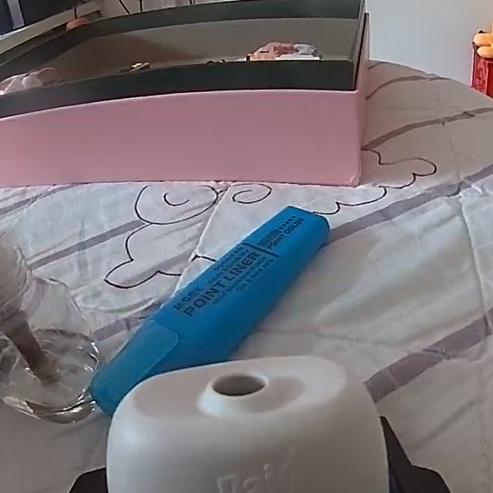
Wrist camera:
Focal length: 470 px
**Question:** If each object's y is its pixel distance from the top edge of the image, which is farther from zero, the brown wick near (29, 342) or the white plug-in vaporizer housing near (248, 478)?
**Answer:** the white plug-in vaporizer housing

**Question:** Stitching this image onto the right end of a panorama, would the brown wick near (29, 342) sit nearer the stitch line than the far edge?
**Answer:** yes

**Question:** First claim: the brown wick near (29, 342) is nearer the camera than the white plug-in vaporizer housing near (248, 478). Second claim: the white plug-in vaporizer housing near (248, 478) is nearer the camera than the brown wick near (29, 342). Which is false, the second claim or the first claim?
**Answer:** the first claim

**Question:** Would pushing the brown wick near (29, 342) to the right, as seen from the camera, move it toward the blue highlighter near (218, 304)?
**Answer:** yes

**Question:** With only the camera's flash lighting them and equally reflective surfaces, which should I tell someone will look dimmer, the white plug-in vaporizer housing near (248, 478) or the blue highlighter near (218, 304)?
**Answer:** the blue highlighter

